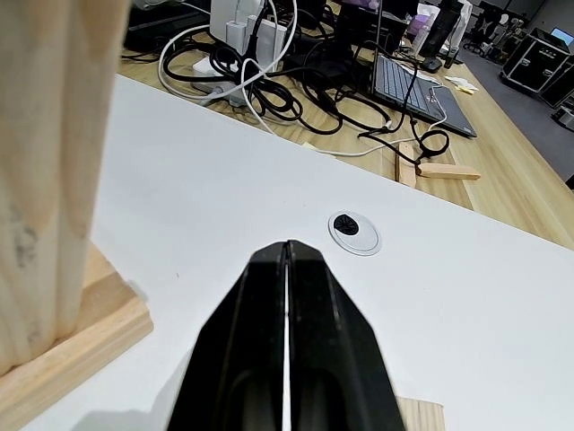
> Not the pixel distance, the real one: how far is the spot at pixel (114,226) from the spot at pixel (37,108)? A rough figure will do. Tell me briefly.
16 cm or so.
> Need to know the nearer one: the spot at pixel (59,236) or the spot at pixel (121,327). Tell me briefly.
Going with the spot at pixel (59,236).
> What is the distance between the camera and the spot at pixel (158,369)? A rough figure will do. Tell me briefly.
Somewhere near 16 cm.
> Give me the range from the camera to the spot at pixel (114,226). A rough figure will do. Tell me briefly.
It's roughly 21 cm from the lens.
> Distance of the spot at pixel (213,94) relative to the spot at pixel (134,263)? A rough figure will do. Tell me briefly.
I get 27 cm.
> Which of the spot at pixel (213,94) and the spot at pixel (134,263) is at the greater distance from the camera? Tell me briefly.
That's the spot at pixel (213,94).
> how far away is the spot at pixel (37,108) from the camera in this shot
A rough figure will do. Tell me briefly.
It's 6 cm away.
